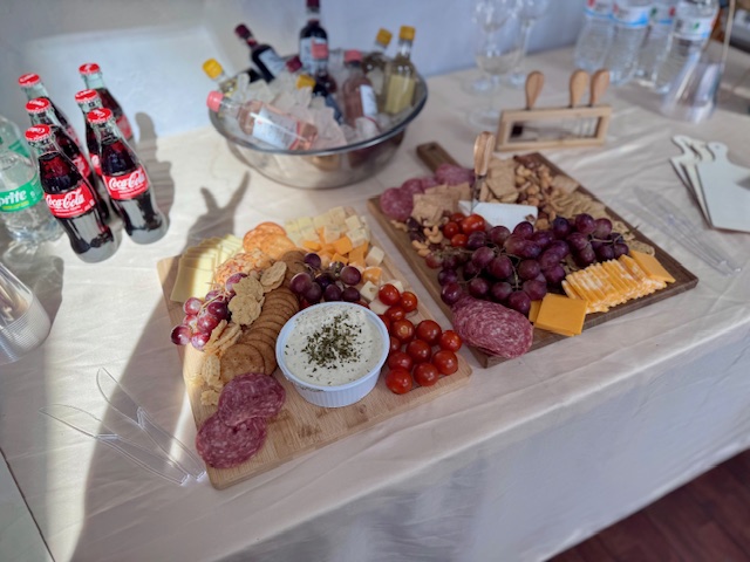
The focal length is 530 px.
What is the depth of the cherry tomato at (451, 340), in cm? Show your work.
Edge pixels: (438, 341), (462, 341)
True span: about 3.8 cm
Apparent span = 462 - 438 = 24 px
Distance from the camera = focal length * true span / apparent span = 530 * 3.8 / 24 = 83.9 cm
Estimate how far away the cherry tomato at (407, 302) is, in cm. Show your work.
Edge pixels: (408, 290), (408, 313)
True span: about 3.9 cm
Apparent span = 313 - 290 = 23 px
Distance from the camera = focal length * true span / apparent span = 530 * 3.9 / 23 = 89.9 cm
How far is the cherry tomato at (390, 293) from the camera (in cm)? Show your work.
Edge pixels: (389, 283), (389, 306)
True span: about 3.9 cm
Apparent span = 306 - 283 = 23 px
Distance from the camera = focal length * true span / apparent span = 530 * 3.9 / 23 = 89.9 cm
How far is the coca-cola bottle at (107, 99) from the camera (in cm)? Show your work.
Edge pixels: (87, 62), (129, 141)
True span: about 18.9 cm
Apparent span = sqrt((129 - 87)^2 + (141 - 62)^2) = 89 px
Distance from the camera = focal length * true span / apparent span = 530 * 18.9 / 89 = 112.6 cm
